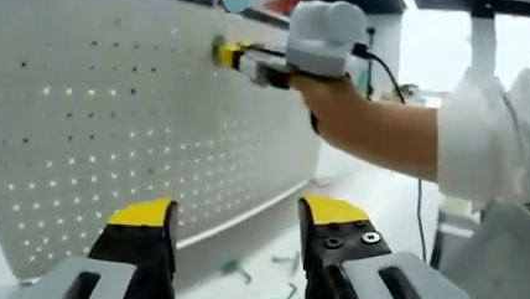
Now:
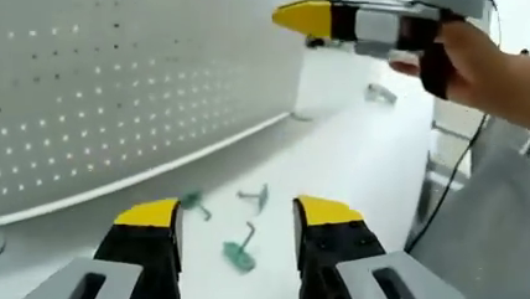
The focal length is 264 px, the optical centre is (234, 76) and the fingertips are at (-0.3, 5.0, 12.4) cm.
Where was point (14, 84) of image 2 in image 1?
[54, 142]
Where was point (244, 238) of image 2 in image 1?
[286, 297]
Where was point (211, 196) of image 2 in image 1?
[248, 261]
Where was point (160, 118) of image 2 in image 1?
[189, 183]
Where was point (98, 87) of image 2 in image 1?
[131, 150]
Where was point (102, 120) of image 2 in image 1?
[133, 183]
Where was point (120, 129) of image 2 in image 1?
[150, 192]
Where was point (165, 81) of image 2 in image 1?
[195, 147]
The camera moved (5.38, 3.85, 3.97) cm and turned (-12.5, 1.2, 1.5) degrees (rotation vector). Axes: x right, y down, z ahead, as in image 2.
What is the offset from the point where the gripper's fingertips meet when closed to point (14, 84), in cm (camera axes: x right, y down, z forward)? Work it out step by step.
Same point in image 1: (54, 142)
Lens distortion: too large to triangulate
Depth by eye ≈ 20.7 cm
Right of the camera ≈ -23.4 cm
Down from the camera ≈ 0.9 cm
Offset = (right, down, depth) - fingertips = (-23.4, 0.9, 20.7) - (-0.3, 5.0, 12.4) = (-23.1, -4.1, 8.3) cm
Between the fingers? no
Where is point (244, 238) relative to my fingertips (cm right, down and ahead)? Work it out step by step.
Same point in image 1: (286, 297)
Lens distortion: too large to triangulate
Depth by eye ≈ 27.4 cm
Right of the camera ≈ 1.3 cm
Down from the camera ≈ 19.4 cm
Offset = (right, down, depth) - fingertips = (1.3, 19.4, 27.4) - (-0.3, 5.0, 12.4) = (1.6, 14.4, 15.0) cm
Between the fingers? no
